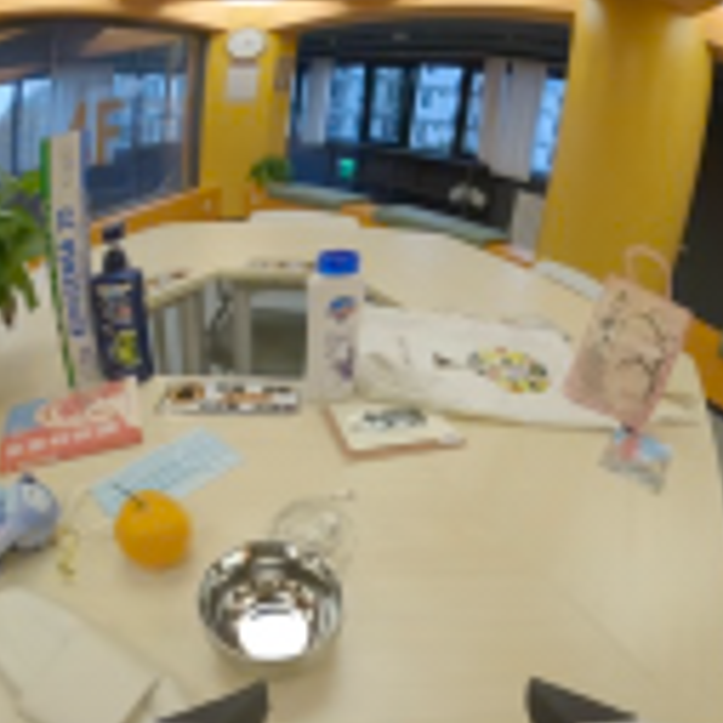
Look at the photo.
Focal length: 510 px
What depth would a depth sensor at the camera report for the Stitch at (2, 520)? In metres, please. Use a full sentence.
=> The Stitch at (2, 520) appears at a camera distance of 0.361 metres.
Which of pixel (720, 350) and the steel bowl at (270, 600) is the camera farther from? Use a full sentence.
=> Of pixel (720, 350) and the steel bowl at (270, 600), the one farther from the camera is pixel (720, 350).
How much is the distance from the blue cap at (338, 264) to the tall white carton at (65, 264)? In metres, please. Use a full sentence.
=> The tall white carton at (65, 264) lies at a distance from the blue cap at (338, 264) of about 0.377 metres.
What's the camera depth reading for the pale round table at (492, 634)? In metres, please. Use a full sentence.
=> The distance between the lens and the pale round table at (492, 634) is 0.365 metres.
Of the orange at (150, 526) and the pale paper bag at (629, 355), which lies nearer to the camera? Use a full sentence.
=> Between the orange at (150, 526) and the pale paper bag at (629, 355), the lens is nearest to the orange.
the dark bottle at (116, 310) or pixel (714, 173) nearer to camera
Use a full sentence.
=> Between the dark bottle at (116, 310) and pixel (714, 173), the lens is nearest to the dark bottle at (116, 310).
